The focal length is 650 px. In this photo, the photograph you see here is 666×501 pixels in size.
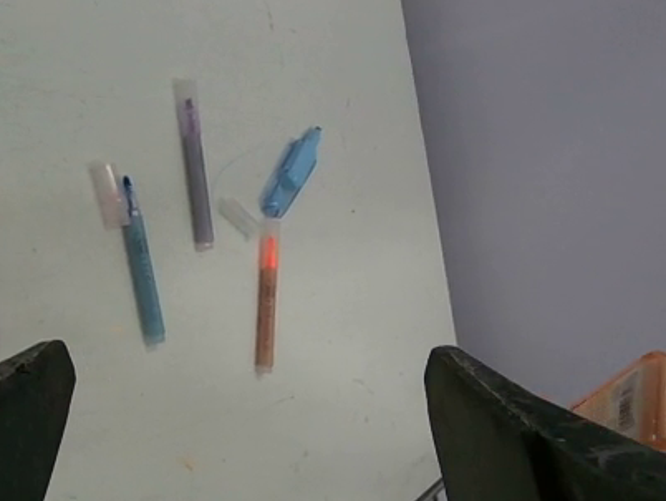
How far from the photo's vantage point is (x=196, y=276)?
0.444 m

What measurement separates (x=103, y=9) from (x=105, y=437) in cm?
26.5

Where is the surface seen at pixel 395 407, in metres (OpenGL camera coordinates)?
(0.061, -0.157, -0.653)

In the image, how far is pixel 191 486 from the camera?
41.4cm

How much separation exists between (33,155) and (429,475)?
1.736 ft

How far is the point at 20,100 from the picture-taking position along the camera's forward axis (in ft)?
1.142

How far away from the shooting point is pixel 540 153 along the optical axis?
2.579ft

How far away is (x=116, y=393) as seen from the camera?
1.230ft

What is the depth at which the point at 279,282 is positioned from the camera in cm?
52.1

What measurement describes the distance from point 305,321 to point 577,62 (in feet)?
1.476

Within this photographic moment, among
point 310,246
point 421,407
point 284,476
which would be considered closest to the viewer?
point 284,476

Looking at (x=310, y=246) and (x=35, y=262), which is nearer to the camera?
(x=35, y=262)

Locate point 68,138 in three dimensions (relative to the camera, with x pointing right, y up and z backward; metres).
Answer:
(-0.155, 0.066, -0.372)

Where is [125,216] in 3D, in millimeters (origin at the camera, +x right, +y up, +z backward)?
(-129, 21, -394)

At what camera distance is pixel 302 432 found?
1.706 feet

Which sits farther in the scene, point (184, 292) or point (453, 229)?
point (453, 229)

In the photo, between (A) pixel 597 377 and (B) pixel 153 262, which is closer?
(B) pixel 153 262

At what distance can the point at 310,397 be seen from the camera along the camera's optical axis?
0.537 meters

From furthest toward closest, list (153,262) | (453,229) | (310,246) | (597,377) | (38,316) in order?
(453,229) → (597,377) → (310,246) → (153,262) → (38,316)

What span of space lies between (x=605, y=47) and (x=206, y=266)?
532 mm

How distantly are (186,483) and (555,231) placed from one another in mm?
545

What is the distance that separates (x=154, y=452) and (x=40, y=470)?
28.4 cm

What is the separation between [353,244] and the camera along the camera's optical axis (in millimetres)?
625
